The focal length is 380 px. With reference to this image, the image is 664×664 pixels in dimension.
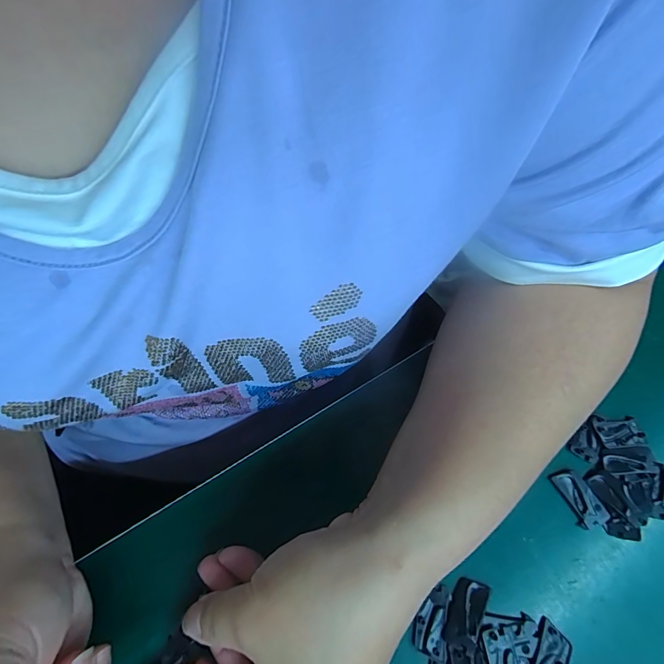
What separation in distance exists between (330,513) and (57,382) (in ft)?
0.529

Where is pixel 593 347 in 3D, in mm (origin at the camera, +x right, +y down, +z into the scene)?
(132, 8, 190)

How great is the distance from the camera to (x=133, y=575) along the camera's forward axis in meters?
0.209

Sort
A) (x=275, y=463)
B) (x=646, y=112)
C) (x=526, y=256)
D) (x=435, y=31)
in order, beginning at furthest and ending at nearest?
1. (x=275, y=463)
2. (x=526, y=256)
3. (x=646, y=112)
4. (x=435, y=31)

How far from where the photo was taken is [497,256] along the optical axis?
7.88 inches

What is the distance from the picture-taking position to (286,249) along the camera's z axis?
15.2 centimetres

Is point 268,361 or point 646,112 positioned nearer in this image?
point 646,112

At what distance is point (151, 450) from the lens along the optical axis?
299mm

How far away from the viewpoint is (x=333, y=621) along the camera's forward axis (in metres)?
0.143

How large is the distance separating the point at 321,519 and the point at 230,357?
115 mm

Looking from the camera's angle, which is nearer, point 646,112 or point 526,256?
point 646,112

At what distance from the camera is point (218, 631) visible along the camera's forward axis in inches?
6.45

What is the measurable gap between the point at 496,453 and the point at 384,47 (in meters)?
0.163

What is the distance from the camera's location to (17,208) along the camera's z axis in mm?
131

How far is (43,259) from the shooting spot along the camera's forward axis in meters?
0.147

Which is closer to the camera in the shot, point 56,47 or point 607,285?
point 56,47

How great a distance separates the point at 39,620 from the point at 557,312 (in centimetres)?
27.1

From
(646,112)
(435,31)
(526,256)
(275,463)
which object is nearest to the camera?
(435,31)

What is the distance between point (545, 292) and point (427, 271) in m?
0.076

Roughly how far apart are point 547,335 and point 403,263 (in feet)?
0.291

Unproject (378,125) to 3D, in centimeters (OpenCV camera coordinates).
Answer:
(1.6, -7.0, 12.7)

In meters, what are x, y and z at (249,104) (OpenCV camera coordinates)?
(-0.026, -0.072, 0.119)

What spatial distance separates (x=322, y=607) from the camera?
0.477 ft
